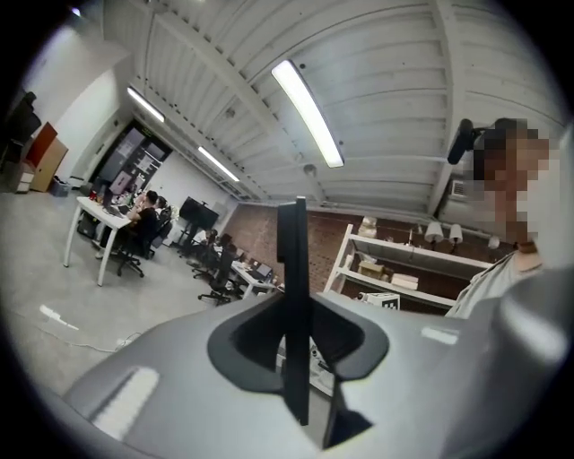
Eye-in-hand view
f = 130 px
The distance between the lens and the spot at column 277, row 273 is 2.66m.
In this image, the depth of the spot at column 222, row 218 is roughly 4.80m.
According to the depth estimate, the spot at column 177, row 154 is 3.27m from the camera.
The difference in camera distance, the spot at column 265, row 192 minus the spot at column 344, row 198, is 1.41m.
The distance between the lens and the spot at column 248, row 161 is 2.92m.
